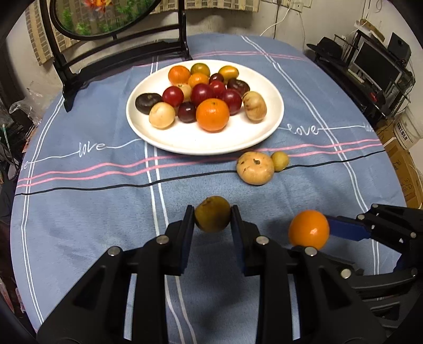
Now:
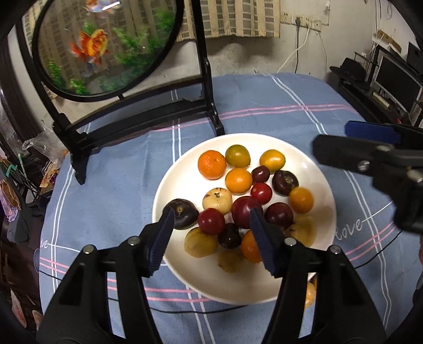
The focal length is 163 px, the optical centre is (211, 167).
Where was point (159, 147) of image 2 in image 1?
[139, 74]
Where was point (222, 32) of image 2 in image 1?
[205, 5]
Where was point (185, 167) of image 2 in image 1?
[158, 77]
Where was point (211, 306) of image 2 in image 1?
[166, 172]
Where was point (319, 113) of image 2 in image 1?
[278, 59]
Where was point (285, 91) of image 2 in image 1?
[250, 44]
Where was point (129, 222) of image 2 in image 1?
[106, 120]
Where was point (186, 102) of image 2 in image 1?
[165, 43]
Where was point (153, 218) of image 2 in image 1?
[127, 103]
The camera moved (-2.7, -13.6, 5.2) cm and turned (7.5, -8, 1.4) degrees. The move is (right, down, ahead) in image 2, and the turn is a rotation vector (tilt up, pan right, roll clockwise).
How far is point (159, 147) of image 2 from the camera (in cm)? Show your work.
Same point in image 1: (139, 74)
Lens distortion: too large to triangulate
Estimated depth ~ 31.8 cm
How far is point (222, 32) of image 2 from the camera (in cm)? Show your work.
Same point in image 1: (205, 5)
Lens distortion: too large to triangulate
Estimated depth ~ 61.0 cm
